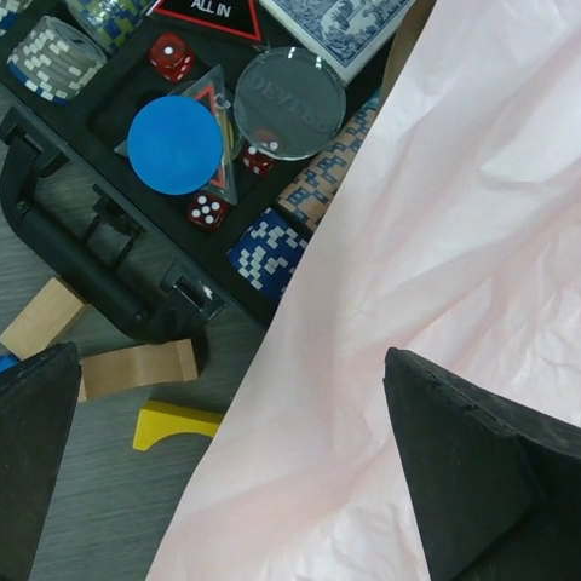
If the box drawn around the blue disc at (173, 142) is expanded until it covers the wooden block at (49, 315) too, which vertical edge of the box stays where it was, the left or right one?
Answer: right
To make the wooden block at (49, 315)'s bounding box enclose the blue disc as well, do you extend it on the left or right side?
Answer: right
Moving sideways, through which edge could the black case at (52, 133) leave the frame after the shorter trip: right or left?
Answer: left
